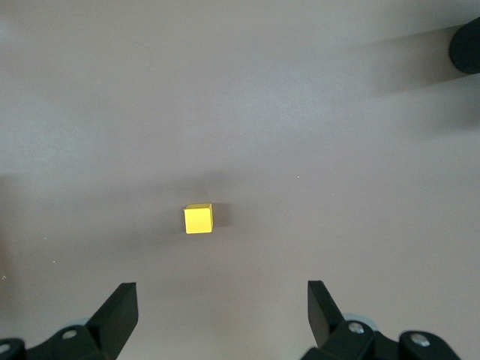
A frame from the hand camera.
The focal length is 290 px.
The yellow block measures 5.3 centimeters across.
